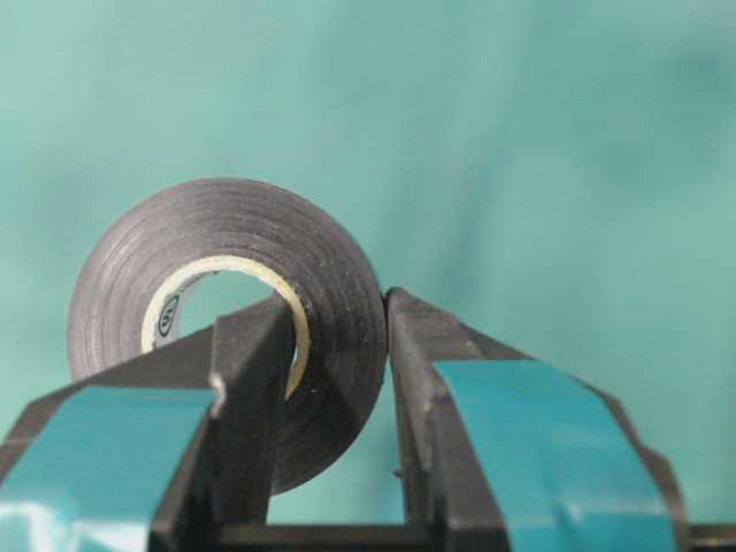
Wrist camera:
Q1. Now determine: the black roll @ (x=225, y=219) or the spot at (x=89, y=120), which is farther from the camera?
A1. spot at (x=89, y=120)

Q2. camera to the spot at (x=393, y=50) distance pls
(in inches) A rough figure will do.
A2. 11

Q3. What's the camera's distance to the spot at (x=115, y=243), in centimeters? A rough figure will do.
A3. 15

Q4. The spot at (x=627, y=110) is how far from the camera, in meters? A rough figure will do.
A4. 0.28

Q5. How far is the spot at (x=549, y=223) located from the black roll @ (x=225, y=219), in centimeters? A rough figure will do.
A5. 15

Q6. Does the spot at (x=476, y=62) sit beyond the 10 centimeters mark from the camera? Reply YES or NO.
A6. YES.

